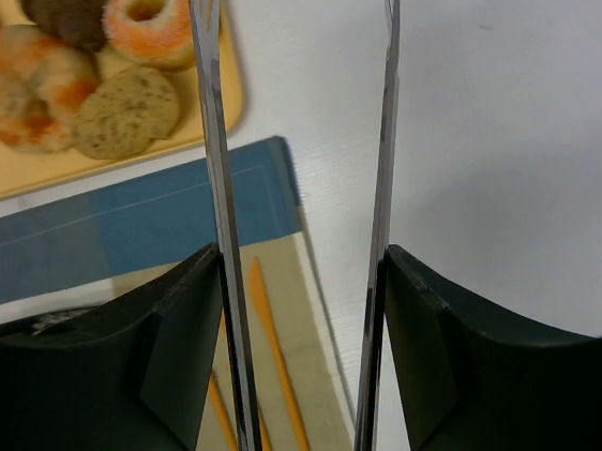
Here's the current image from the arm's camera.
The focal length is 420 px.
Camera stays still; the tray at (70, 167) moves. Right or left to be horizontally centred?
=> Right.
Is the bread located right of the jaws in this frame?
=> No.
